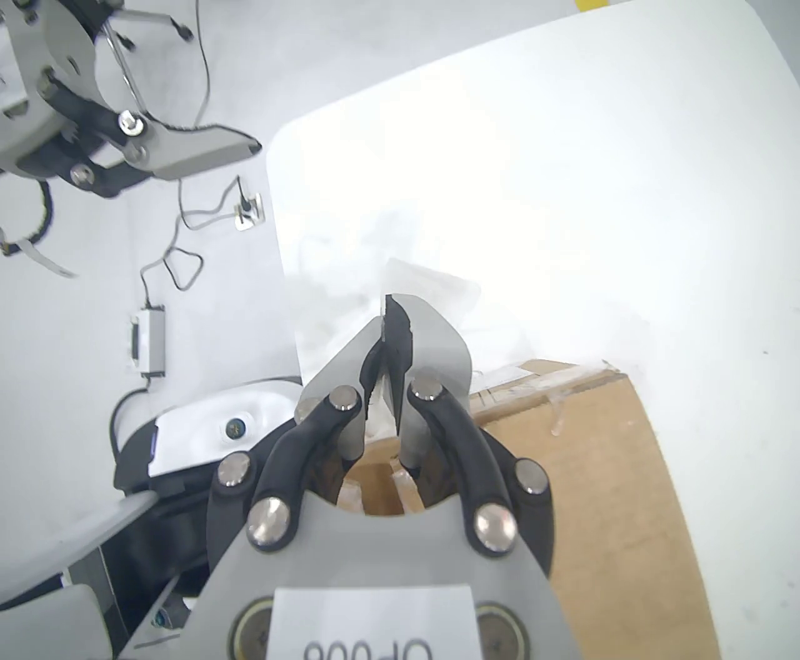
What's the span of the power adapter at x=150, y=344 along its longest direction, in cm?
27.6 centimeters
